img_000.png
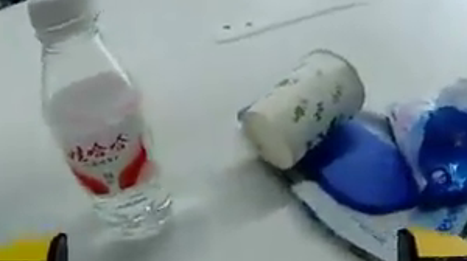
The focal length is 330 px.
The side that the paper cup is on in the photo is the right.
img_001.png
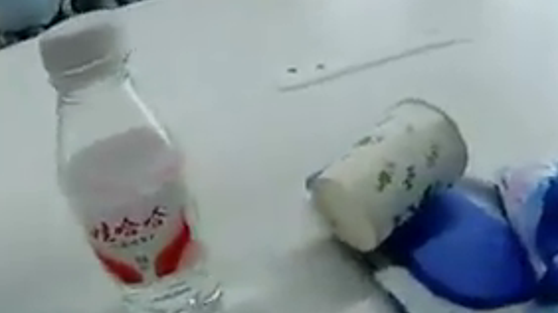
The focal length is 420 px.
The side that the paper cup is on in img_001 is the right.
